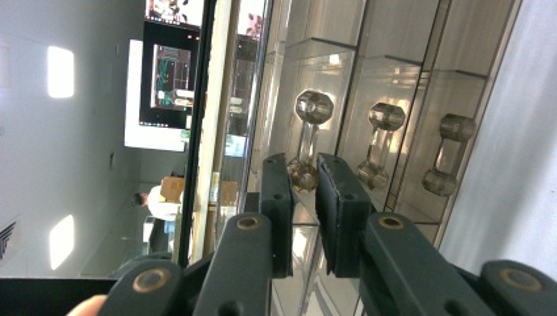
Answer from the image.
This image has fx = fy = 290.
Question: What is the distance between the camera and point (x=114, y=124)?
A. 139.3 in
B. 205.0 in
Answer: A

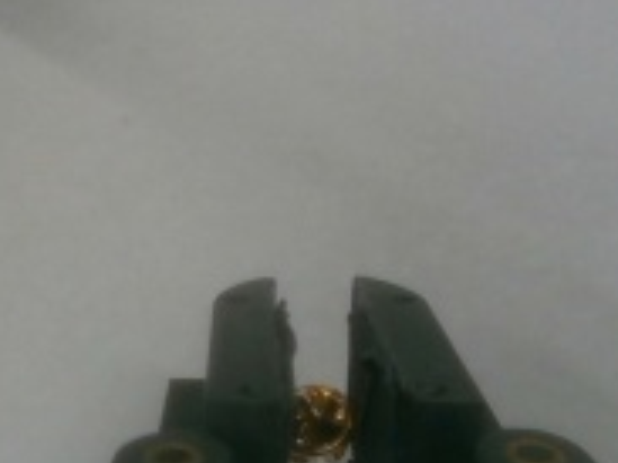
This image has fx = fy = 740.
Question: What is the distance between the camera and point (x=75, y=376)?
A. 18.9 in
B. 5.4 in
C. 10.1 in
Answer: B

